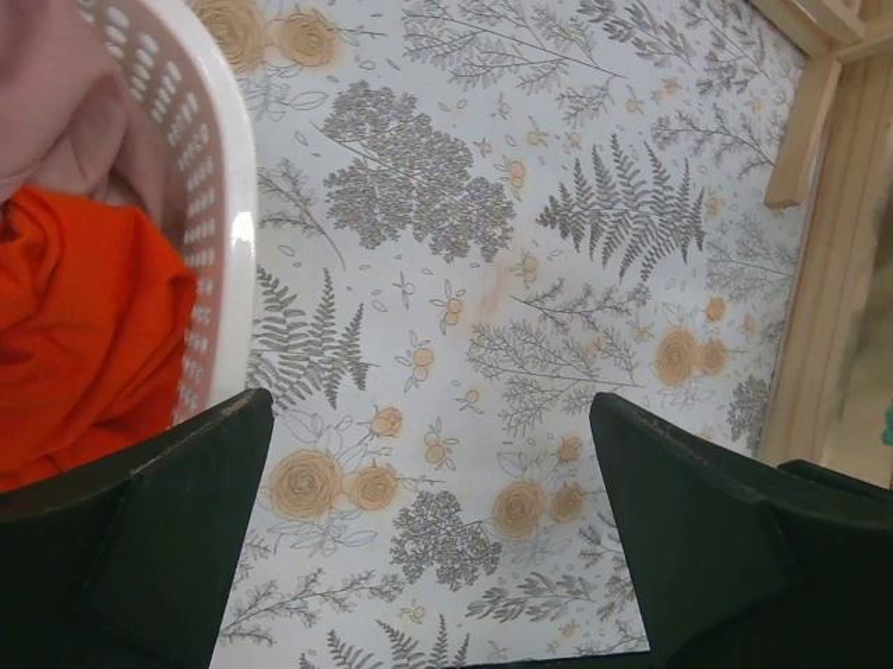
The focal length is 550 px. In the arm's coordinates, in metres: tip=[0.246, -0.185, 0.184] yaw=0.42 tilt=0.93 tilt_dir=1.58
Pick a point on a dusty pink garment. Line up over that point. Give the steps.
Dusty pink garment: pixel (56, 98)
Going straight down, the gripper lands at: (289, 357)
Error right in the image: about -0.094 m
Error up in the image: about 0.094 m
Image right, in the arm's axes = (cos(yaw), sin(yaw)) = (cos(0.42), sin(0.42)) = (0.913, 0.408)
Image up, in the arm's axes = (-sin(yaw), cos(yaw)) = (-0.408, 0.913)
Move = error right * image right + error up * image up = -0.094 * (0.913, 0.408) + 0.094 * (-0.408, 0.913) = (-0.124, 0.047) m
Target = tip + move = (0.246, -0.185) + (-0.124, 0.047) = (0.122, -0.138) m
Length of the move = sqrt((-0.124)^2 + 0.047^2) = 0.133 m
Lined up before the move (within 0.02 m)? 0.133 >= 0.02, so no
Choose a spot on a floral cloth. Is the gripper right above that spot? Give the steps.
Floral cloth: pixel (433, 530)
Going straight down, the gripper lands at: (289, 357)
Error right in the image: about 0.088 m
Error up in the image: about -0.113 m
Image right, in the arm's axes = (cos(yaw), sin(yaw)) = (cos(0.42), sin(0.42)) = (0.913, 0.408)
Image up, in the arm's axes = (-sin(yaw), cos(yaw)) = (-0.408, 0.913)
Move = error right * image right + error up * image up = 0.088 * (0.913, 0.408) + (-0.113) * (-0.408, 0.913) = (0.126, -0.067) m
Target = tip + move = (0.246, -0.185) + (0.126, -0.067) = (0.372, -0.252) m
Length of the move = sqrt(0.126^2 + (-0.067)^2) = 0.143 m
Lined up (within 0.02 m)? 0.143 >= 0.02, so no
